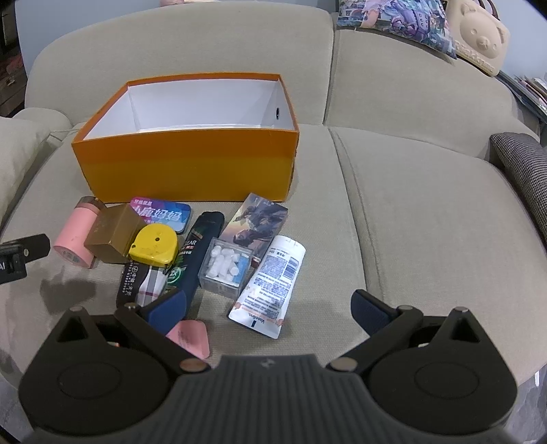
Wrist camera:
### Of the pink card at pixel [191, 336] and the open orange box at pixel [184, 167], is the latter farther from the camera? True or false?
True.

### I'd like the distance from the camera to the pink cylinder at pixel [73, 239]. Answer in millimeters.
Roughly 256 mm from the viewpoint.

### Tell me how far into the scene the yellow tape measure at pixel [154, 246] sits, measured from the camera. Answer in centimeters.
Depth: 28.2 cm.

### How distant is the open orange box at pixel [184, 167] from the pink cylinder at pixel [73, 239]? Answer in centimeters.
About 17.6 cm.

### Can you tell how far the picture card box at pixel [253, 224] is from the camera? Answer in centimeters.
It's 33.5 cm away.

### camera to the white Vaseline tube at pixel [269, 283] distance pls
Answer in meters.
Looks like 0.292 m.

